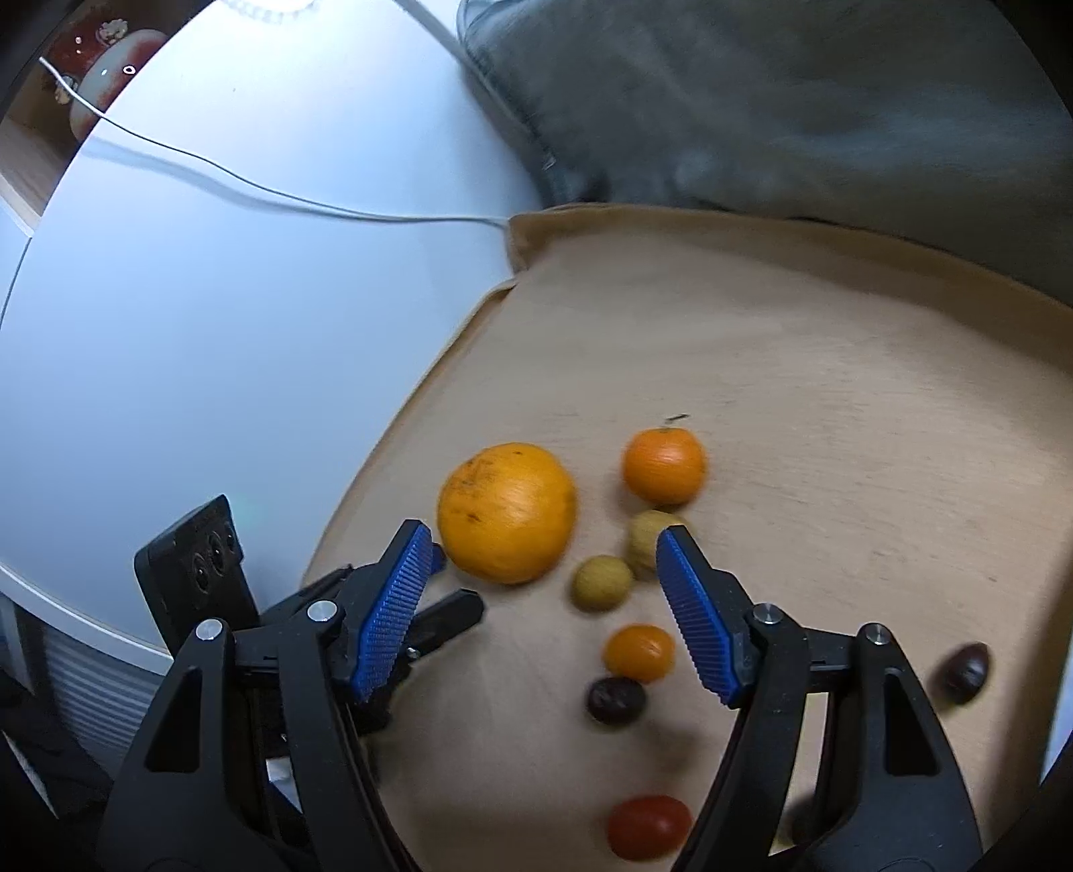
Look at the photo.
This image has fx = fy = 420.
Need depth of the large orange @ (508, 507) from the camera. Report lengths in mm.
Around 173 millimetres
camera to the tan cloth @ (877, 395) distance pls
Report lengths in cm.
Around 13.6 centimetres
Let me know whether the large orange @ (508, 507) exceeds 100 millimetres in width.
No
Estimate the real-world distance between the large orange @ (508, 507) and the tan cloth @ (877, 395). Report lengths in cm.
Around 17.2 centimetres
